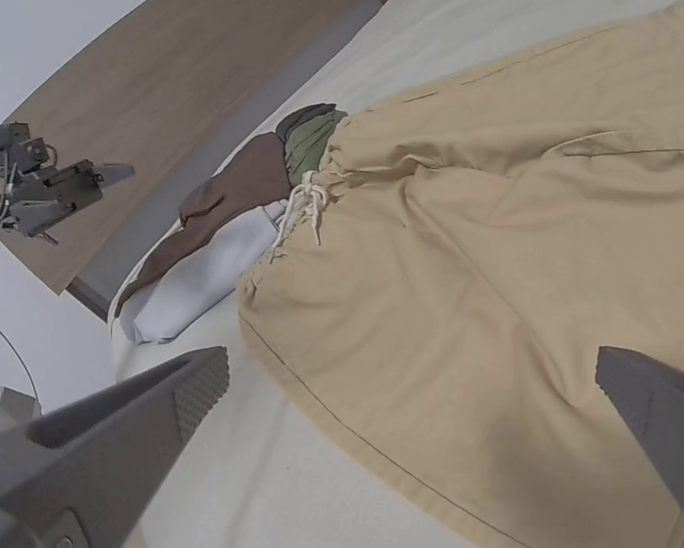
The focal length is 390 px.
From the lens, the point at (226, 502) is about 31.0 centimetres away.
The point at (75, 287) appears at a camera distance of 96.6 centimetres.
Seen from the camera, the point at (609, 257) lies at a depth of 18.7 centimetres.
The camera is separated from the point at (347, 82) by 78.2 centimetres.
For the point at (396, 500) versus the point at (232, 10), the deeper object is the point at (232, 10).
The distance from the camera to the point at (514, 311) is 21.9 centimetres.
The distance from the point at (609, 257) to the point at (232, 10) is 121.2 centimetres.
